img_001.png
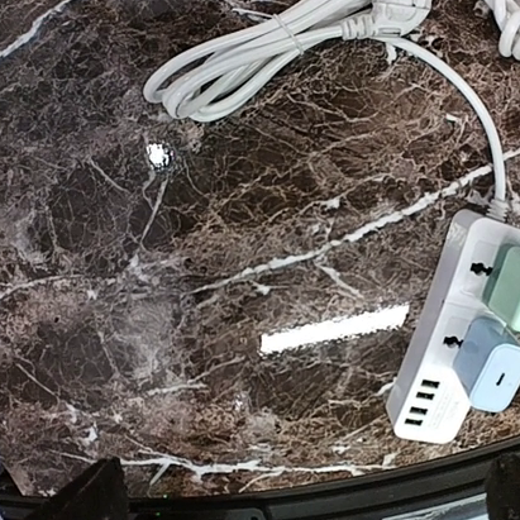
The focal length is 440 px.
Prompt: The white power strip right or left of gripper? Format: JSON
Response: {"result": "right"}

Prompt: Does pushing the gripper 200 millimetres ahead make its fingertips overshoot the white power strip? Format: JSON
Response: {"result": true}

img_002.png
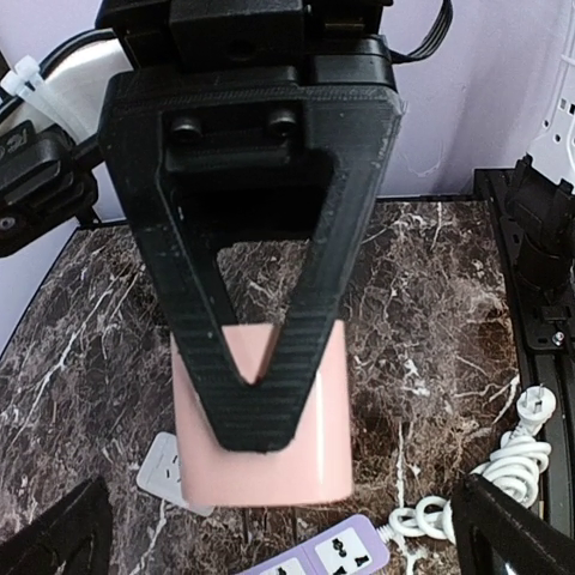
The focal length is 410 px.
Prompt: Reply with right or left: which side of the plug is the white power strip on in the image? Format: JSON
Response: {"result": "left"}

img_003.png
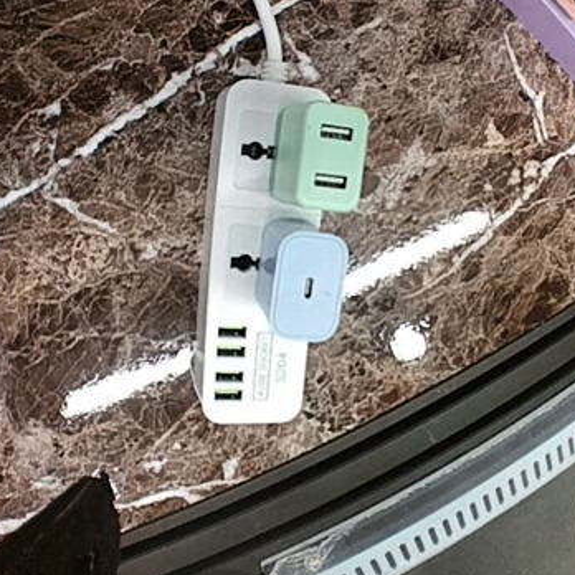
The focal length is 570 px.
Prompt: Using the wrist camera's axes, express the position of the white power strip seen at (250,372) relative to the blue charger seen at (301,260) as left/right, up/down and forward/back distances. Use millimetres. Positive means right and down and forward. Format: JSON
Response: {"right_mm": -27, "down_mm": 56, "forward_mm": 41}

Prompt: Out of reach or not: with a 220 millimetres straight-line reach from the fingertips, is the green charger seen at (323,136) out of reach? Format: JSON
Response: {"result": false}

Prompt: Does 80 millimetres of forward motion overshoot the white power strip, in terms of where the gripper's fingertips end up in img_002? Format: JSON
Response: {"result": false}

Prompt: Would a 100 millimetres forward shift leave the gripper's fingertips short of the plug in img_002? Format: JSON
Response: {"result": true}

